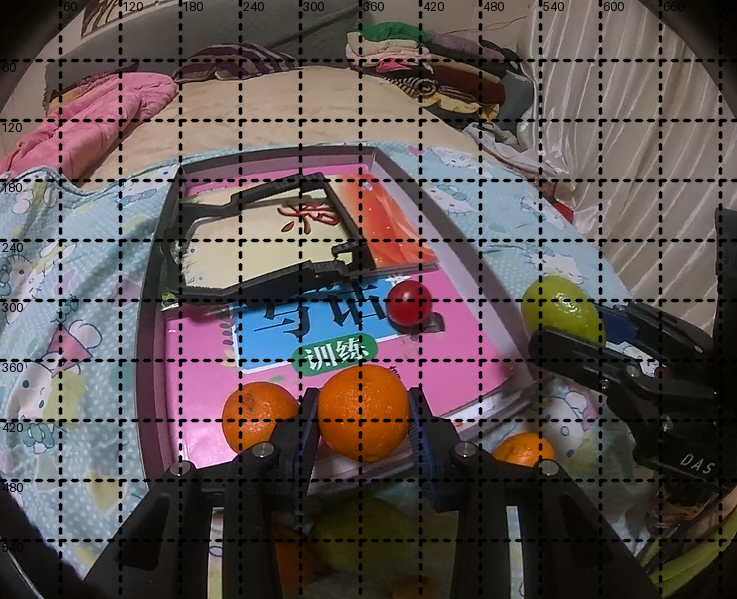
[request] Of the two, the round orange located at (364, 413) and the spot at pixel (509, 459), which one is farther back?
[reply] spot at pixel (509, 459)
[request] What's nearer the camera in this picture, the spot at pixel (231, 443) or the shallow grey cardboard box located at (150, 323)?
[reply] spot at pixel (231, 443)
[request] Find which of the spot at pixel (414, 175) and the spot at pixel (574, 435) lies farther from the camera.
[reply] spot at pixel (414, 175)
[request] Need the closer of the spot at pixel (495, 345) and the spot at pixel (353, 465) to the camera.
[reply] spot at pixel (353, 465)
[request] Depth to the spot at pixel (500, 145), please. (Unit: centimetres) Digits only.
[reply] 105.8
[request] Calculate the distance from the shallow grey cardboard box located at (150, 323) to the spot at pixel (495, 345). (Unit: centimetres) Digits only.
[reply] 22.6
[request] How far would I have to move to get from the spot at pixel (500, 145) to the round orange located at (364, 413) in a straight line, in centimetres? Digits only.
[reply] 145.7
